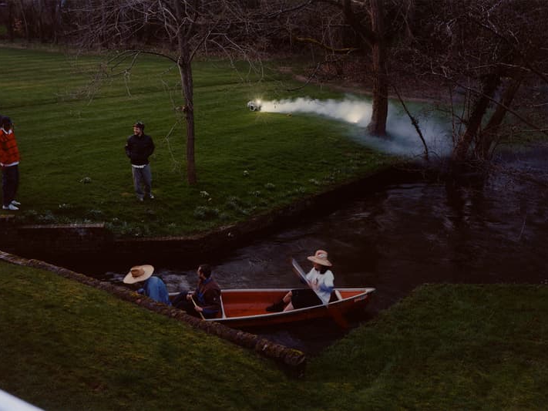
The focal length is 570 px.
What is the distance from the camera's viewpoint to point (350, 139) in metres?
24.2

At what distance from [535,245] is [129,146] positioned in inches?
442

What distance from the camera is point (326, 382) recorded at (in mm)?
8649

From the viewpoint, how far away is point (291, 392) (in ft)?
26.0

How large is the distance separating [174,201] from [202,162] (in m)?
3.57

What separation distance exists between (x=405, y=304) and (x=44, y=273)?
7202 mm

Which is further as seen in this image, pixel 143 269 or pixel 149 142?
pixel 149 142

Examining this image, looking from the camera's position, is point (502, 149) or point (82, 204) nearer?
point (82, 204)

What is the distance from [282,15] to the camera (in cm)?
2317

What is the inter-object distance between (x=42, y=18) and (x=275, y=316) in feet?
172

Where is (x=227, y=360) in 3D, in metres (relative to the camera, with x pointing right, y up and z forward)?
(-0.67, -2.24, 8.30)

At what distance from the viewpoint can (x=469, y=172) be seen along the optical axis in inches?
867

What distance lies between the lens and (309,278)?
1171 cm

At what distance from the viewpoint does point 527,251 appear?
15237 millimetres

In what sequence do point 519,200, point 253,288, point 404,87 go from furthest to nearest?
point 404,87 → point 519,200 → point 253,288

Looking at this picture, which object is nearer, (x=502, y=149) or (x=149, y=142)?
(x=149, y=142)

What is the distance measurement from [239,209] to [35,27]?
5082 cm

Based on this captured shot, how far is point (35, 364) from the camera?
23.4 ft

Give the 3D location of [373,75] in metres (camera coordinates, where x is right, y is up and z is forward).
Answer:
(4.11, 5.35, 23.69)

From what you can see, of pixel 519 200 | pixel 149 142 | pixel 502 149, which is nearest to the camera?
pixel 149 142

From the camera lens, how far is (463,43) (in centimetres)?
1400

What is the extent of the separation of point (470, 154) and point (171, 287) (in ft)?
38.6

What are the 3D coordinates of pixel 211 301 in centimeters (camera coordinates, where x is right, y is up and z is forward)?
(-116, -179, 1069)
